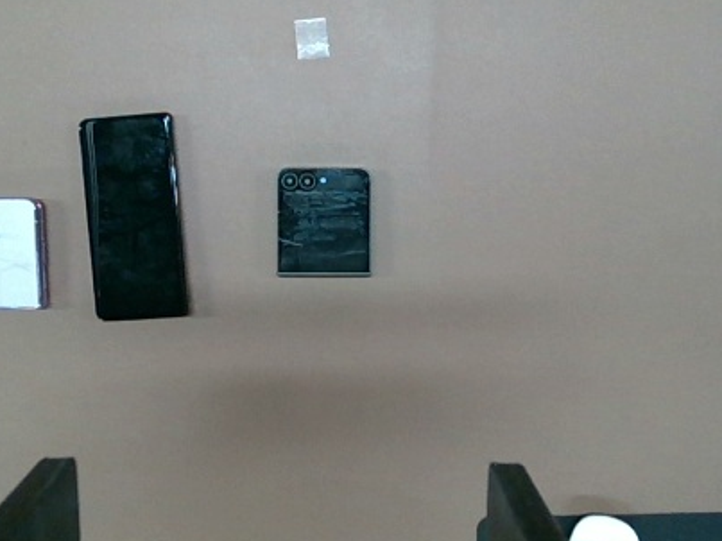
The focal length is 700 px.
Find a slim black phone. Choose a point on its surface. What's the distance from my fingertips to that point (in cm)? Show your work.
Where the fingertips would meet: pixel (284, 478), depth ≈ 16.4 cm
Slim black phone: pixel (129, 149), depth ≈ 52.8 cm
Ahead = object depth − fingertip depth = 52.8 − 16.4 = 36.4 cm
Right of the fingertips ≈ -14.0 cm
Down from the fingertips ≈ -11.2 cm
Straight-line distance = √(ahead² + right² + down²) = √(36.4² + (-14.0)² + (-11.2)²) = 40.6 cm
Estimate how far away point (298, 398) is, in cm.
55.1
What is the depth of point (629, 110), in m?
0.529
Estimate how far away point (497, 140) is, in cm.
53.3
